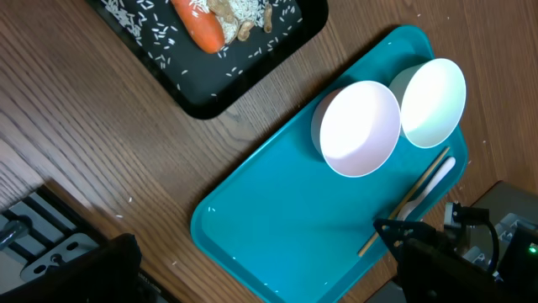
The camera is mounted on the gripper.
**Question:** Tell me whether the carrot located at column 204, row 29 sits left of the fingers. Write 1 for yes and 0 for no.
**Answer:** 1

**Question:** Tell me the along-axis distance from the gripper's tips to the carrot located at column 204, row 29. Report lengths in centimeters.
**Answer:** 21.3 cm

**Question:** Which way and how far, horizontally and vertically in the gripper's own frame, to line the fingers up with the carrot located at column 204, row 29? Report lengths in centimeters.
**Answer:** left by 6.1 cm and up by 6.3 cm

